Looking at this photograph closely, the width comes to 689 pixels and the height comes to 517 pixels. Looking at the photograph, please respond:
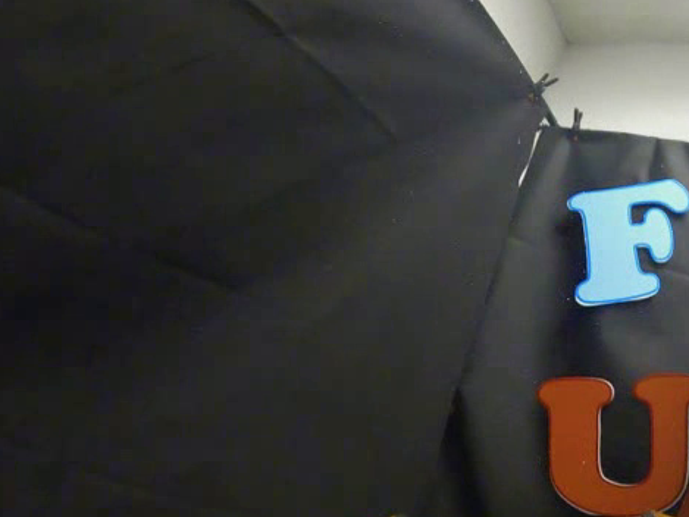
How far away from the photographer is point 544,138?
121.7cm

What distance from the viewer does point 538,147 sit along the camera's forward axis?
1.21 m

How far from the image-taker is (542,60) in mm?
1986

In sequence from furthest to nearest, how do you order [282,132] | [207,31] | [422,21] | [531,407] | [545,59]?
[545,59], [531,407], [422,21], [282,132], [207,31]

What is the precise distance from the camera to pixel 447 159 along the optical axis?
2.974ft

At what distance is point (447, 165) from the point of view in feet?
2.98

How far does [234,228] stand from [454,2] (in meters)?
0.60

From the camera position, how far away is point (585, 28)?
1.97 m

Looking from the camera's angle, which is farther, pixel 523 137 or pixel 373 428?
pixel 523 137

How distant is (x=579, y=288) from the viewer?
945 mm

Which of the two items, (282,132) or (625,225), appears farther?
(625,225)

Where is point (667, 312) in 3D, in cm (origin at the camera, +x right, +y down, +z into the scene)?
(65.3, 11.6, 80.4)

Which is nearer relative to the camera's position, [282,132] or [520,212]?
[282,132]

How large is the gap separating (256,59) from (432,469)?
2.859 ft

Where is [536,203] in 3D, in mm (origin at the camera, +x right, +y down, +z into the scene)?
(466, -163, 1106)

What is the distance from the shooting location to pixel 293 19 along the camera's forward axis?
56.0 cm

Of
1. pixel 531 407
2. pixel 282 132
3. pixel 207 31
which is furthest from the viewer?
pixel 531 407

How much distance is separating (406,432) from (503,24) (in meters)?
1.78

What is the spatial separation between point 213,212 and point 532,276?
2.418ft

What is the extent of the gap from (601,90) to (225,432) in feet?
7.01

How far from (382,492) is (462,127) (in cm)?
81.4

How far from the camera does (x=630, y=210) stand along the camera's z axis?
0.96 m

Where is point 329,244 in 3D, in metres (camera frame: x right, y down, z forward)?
(-0.024, -0.024, 0.732)
